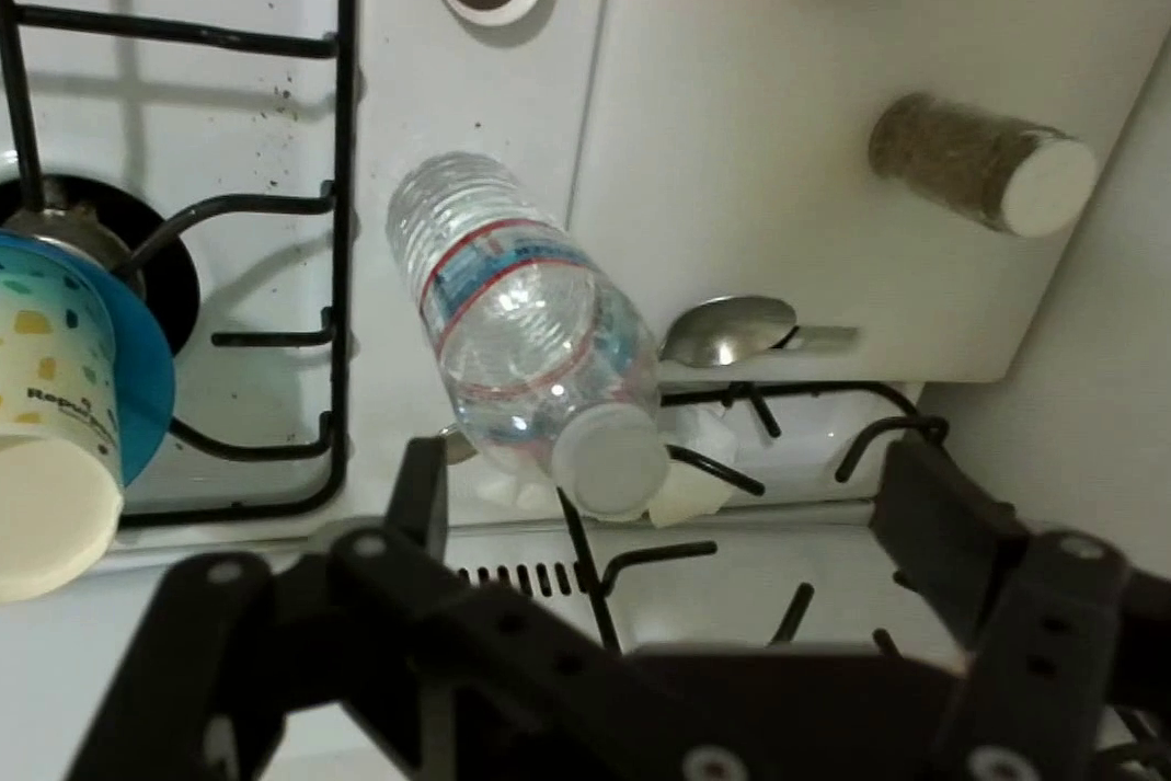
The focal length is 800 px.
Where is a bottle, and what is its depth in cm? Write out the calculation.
Location: (541, 339)
Opposite edges: (453, 409), (601, 270)
Apparent size = √((601 − 453)² + (409 − 270)²) = 203 px
Physical size ≈ 5.8 cm
Depth = focal length × physical size / apparent size = 800 × 5.8 / 203 = 22.9 cm
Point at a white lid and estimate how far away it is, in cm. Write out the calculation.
Location: (610, 461)
Opposite edges: (569, 496), (654, 424)
Apparent size = √((654 − 569)² + (496 − 424)²) = 111 px
Physical size ≈ 2.8 cm
Depth = focal length × physical size / apparent size = 800 × 2.8 / 111 = 20.2 cm
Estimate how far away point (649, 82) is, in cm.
34.9
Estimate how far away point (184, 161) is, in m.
0.340
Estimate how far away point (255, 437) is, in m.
0.412
